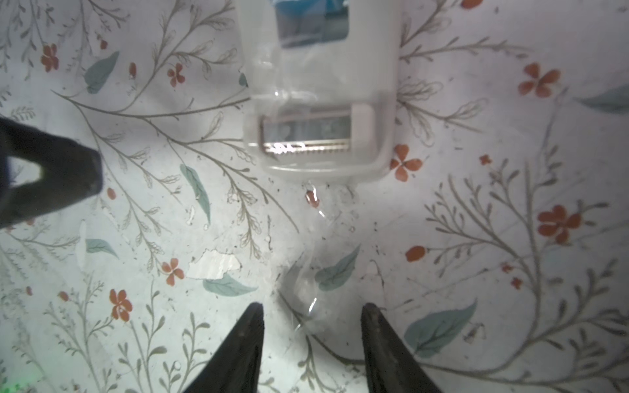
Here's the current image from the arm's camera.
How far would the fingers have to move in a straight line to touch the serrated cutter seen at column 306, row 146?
From the fingertips, the distance to the serrated cutter seen at column 306, row 146 comes to 71 mm.
